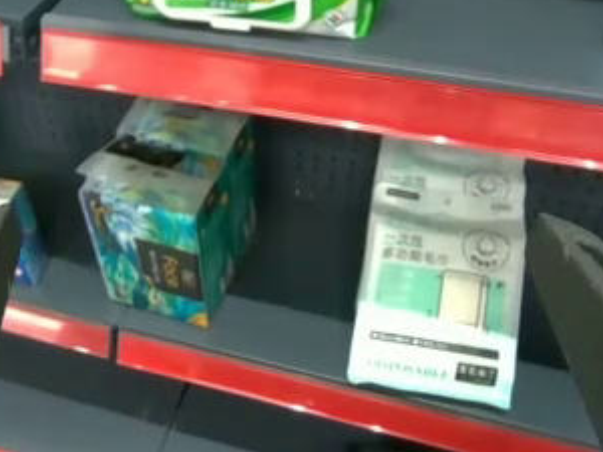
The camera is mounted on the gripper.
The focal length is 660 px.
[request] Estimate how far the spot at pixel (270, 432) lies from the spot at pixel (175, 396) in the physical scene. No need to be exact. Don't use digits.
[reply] One hundred sixty-four millimetres.
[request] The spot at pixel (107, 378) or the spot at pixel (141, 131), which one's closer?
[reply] The spot at pixel (141, 131).
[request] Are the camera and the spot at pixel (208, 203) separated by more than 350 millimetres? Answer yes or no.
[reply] Yes.
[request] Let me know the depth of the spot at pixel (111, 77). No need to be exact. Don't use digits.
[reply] Four hundred eighty-four millimetres.
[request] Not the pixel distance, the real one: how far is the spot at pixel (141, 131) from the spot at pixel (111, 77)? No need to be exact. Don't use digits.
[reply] Two hundred fourteen millimetres.
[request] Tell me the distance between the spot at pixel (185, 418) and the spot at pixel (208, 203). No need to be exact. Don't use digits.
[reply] Five hundred millimetres.
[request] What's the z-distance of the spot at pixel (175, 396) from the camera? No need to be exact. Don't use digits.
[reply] One thousand fifty-three millimetres.
